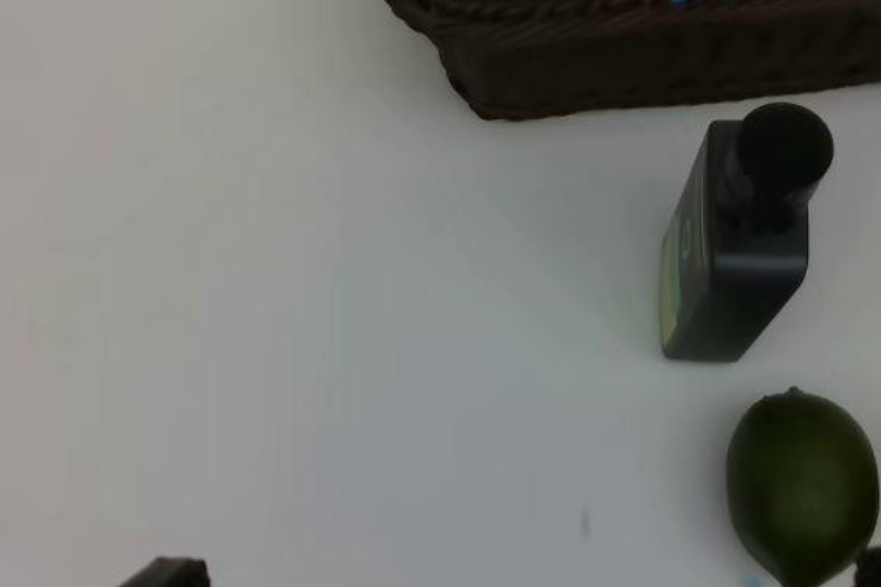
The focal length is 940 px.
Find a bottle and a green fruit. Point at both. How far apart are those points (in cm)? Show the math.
Bottle: pixel (742, 233), depth: about 33.2 cm
Green fruit: pixel (804, 490), depth: about 36.3 cm
Offset across the image: about 10.0 cm
Depth offset = 36.3 - 33.2 = 3.1 cm
Total distance = sqrt(offset across the image^2 + depth offset^2) = sqrt(10.0^2 + 3.1^2) = 10.5 cm
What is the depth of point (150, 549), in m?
0.396
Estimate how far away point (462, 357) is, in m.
0.431
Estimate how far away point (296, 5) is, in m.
0.499
